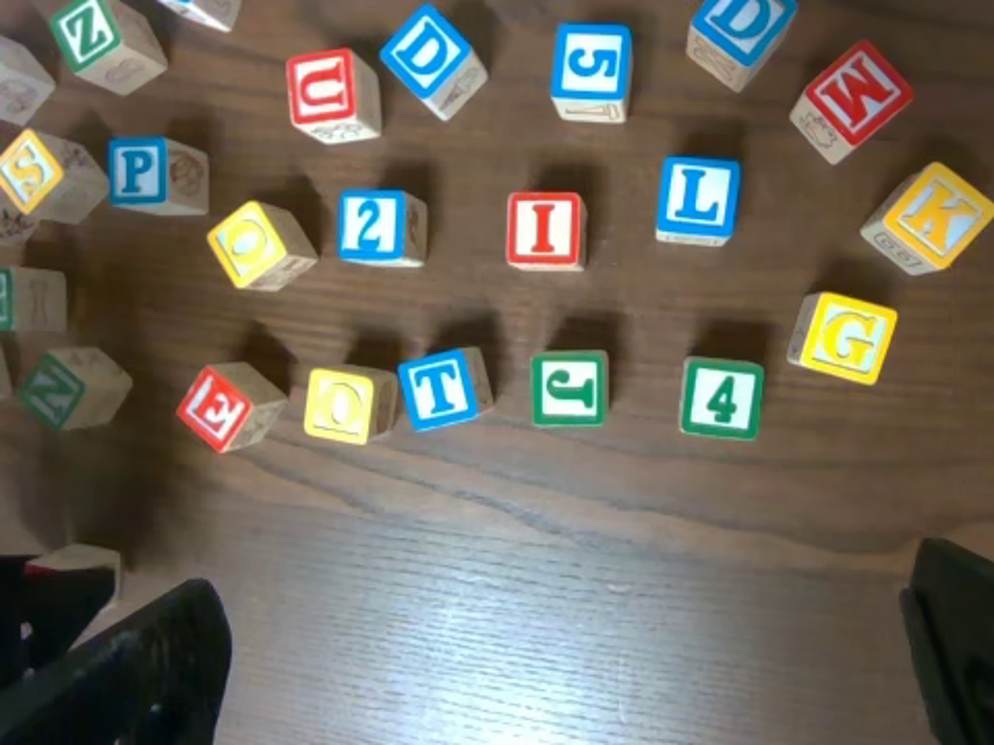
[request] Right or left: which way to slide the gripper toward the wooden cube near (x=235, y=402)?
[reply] Left
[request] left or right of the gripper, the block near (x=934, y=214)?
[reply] Right
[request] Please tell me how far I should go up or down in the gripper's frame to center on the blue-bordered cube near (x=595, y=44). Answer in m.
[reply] 0.078 metres up
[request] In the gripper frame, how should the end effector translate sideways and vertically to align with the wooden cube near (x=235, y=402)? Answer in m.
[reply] 0.141 metres left and 0.068 metres down
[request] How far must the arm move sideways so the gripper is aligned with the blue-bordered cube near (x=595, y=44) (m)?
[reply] 0.019 metres right
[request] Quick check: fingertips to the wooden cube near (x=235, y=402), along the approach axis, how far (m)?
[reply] 0.196 metres
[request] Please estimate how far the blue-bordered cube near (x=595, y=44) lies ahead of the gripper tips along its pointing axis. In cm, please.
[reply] 22.7 centimetres
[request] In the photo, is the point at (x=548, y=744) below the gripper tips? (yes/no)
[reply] Yes
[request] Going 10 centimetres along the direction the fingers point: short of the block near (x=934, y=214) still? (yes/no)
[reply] Yes
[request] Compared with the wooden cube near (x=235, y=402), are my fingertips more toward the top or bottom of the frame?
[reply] Bottom
